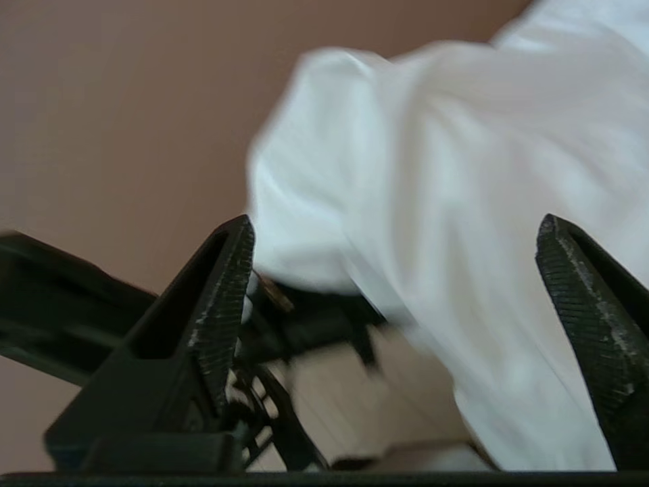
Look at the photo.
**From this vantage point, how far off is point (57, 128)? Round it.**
Somewhere near 95 centimetres.

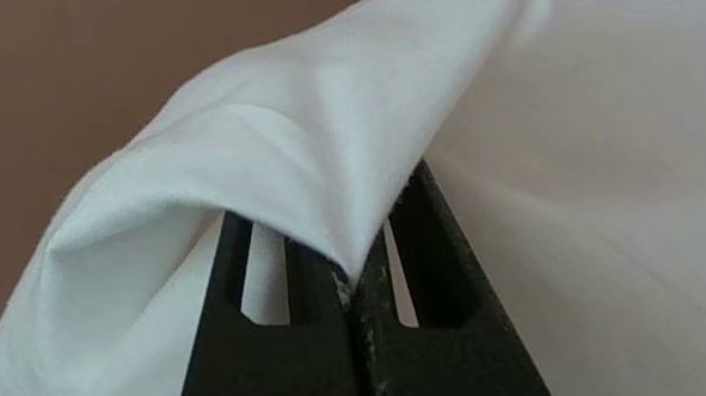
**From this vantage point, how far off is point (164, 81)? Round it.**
Somewhere near 118 centimetres.

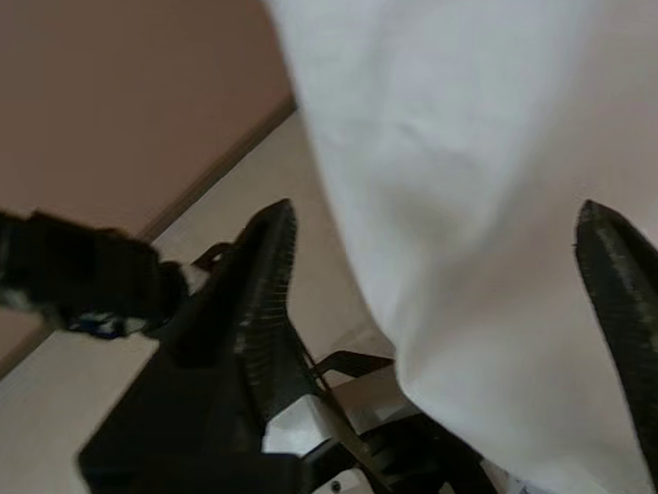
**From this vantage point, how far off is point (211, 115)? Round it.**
Somewhere near 115 centimetres.

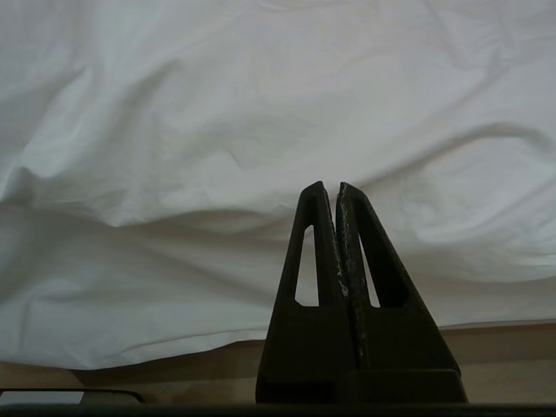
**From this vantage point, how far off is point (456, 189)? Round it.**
Somewhere near 26 centimetres.

